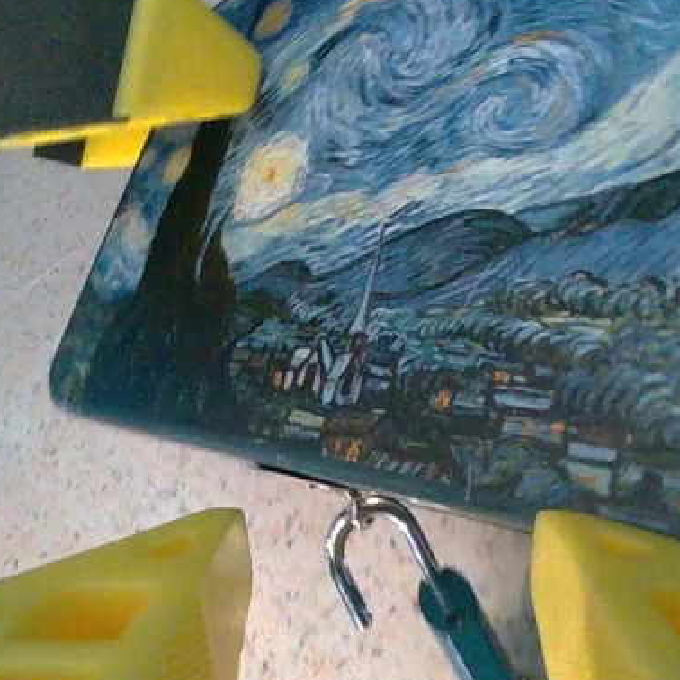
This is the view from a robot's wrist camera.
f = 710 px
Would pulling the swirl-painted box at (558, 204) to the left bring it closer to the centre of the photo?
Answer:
Yes.
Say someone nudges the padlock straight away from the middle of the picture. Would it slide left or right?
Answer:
Right.
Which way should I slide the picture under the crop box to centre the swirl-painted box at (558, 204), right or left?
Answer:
Left.
